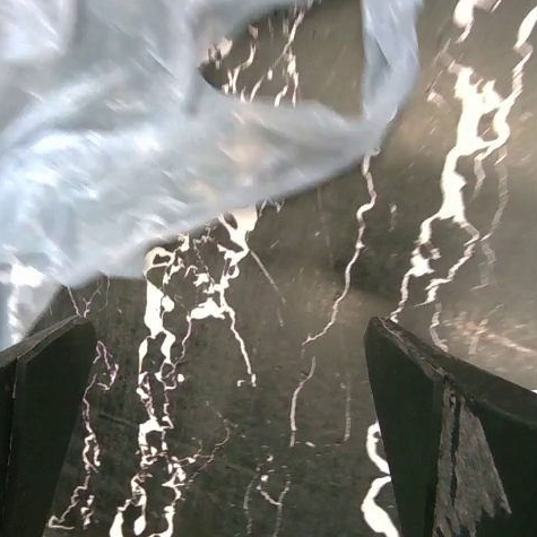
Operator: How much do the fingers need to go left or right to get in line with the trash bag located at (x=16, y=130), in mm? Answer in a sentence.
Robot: I need to move sideways to line up with the trash bag located at (x=16, y=130), and the move is 120mm to the left.
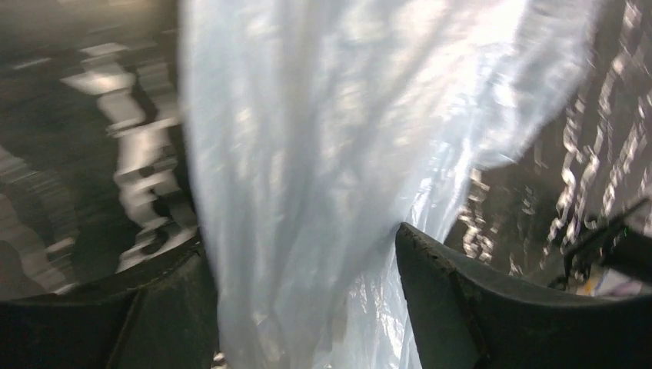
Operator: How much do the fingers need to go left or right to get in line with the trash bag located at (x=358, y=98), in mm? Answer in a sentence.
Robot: I need to move sideways to line up with the trash bag located at (x=358, y=98), and the move is 22mm to the right.
